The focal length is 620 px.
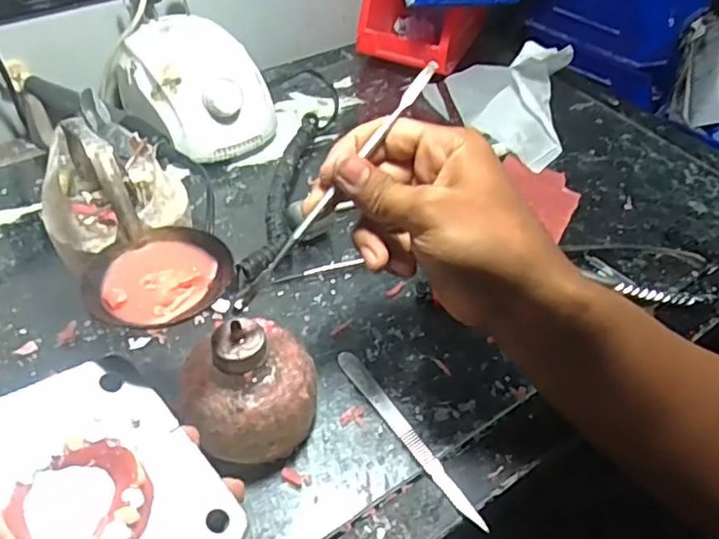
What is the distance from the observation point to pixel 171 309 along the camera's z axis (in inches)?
12.00

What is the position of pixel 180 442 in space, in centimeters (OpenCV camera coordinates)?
(-8.3, 8.1, 29.2)

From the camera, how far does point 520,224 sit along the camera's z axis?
0.300 metres

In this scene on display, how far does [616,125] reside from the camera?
1.994 feet

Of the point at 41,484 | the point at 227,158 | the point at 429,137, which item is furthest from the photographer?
the point at 227,158

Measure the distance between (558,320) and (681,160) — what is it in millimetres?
362

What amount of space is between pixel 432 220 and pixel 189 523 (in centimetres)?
17.3

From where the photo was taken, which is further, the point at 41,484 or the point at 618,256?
the point at 618,256

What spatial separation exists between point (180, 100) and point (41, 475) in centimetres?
33.9

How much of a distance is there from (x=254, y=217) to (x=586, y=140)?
1.073 ft

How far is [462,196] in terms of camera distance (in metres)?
0.295

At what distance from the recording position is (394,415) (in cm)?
37.6

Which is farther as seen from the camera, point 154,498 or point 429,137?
point 429,137

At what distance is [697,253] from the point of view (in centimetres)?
47.2

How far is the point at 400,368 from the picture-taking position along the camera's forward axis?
401mm

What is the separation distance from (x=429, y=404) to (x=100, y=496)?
19.5 centimetres

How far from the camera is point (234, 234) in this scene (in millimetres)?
483

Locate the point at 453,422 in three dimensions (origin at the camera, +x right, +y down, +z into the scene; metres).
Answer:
(0.058, 0.094, 0.376)

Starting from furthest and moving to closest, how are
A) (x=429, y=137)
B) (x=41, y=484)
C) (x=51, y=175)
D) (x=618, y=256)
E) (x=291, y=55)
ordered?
(x=291, y=55), (x=618, y=256), (x=51, y=175), (x=429, y=137), (x=41, y=484)

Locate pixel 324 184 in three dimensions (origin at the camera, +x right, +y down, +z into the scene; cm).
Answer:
(-1.8, -4.4, 32.5)

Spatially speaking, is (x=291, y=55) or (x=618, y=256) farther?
(x=291, y=55)

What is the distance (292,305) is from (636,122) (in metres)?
0.407

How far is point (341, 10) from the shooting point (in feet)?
2.332
